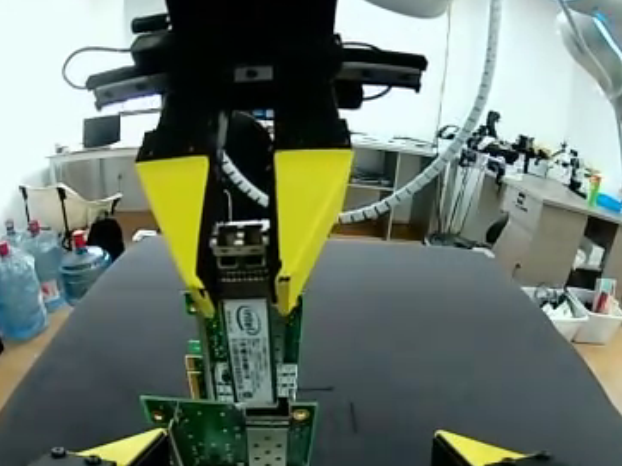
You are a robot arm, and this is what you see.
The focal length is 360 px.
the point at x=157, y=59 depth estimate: 141 mm
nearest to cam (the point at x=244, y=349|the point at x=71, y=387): The point at x=244, y=349
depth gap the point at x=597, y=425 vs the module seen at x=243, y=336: 152 mm
